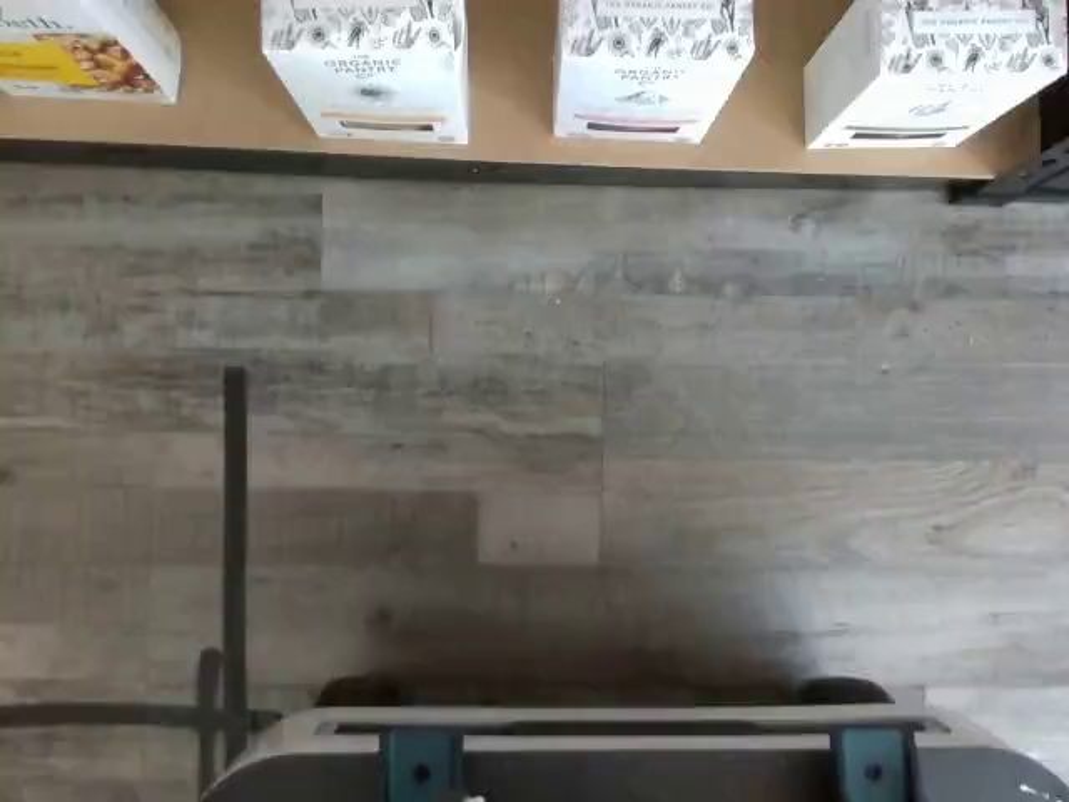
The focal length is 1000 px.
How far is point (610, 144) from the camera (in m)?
0.808
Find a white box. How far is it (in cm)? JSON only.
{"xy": [364, 67], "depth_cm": 65.3}
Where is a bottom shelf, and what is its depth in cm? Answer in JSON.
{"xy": [511, 99], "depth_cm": 81.1}
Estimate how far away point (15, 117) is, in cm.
79.9
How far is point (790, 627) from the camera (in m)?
0.875
